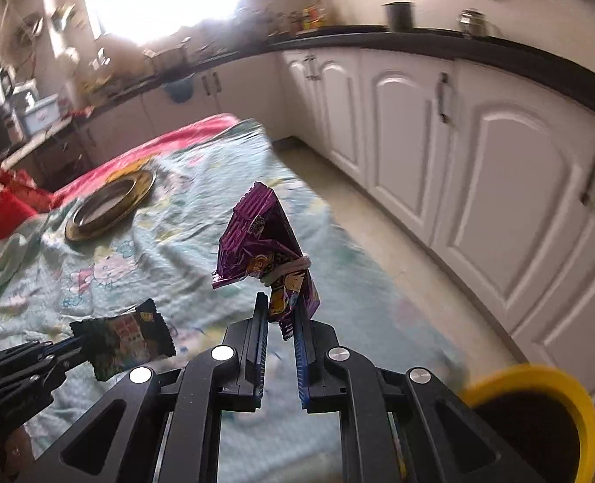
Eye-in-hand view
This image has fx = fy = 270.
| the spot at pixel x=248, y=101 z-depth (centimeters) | 142 |
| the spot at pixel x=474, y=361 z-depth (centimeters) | 58 |
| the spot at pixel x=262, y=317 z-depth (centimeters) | 10 |
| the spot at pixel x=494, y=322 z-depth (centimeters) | 62 |
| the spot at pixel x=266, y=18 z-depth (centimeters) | 145 |
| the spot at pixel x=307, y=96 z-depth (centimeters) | 123 |
